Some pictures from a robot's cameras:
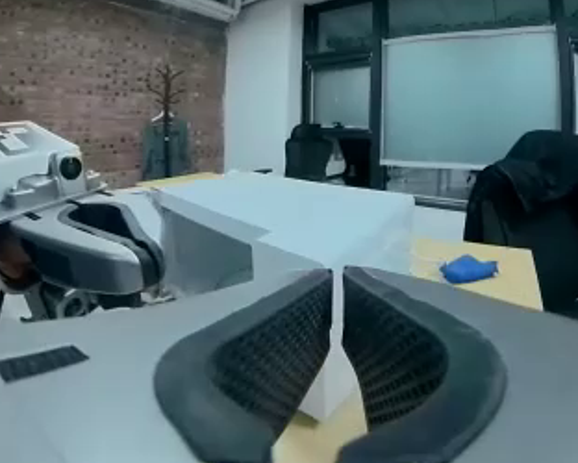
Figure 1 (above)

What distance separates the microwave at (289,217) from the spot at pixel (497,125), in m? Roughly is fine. 2.5 m.
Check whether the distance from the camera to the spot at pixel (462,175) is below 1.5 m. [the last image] No.
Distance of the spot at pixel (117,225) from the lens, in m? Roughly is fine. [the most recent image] 0.2 m.
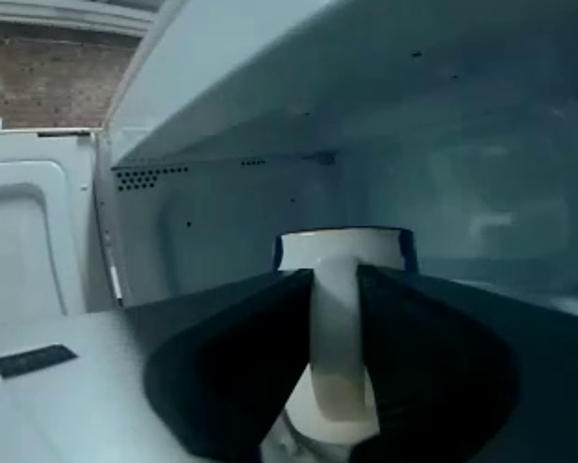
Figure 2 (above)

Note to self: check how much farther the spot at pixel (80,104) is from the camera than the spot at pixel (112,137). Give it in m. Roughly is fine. 2.0 m.
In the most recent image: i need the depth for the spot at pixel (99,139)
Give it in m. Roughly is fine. 0.2 m.
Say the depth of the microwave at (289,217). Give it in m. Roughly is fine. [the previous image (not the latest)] 0.4 m.
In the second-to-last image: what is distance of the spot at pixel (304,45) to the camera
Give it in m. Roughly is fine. 2.8 m.
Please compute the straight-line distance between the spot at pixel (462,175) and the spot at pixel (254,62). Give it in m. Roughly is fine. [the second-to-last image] 2.7 m.
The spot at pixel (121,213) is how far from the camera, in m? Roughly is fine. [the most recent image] 0.2 m.
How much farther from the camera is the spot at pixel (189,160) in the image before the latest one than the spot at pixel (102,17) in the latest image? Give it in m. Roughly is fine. 1.3 m.
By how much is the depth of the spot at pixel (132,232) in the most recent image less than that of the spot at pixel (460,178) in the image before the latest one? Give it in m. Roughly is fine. 2.1 m.
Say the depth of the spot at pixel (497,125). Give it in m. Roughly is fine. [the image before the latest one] 1.9 m.
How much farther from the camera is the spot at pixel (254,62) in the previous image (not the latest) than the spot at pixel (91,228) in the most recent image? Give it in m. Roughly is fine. 2.8 m.
